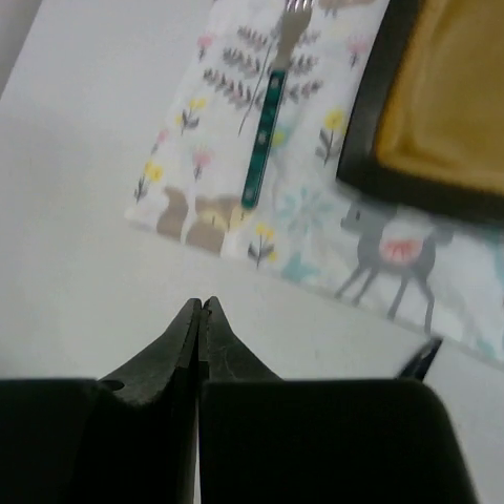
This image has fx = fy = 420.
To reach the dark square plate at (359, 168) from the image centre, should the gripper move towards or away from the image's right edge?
Towards.
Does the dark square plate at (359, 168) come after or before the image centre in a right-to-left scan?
Before.
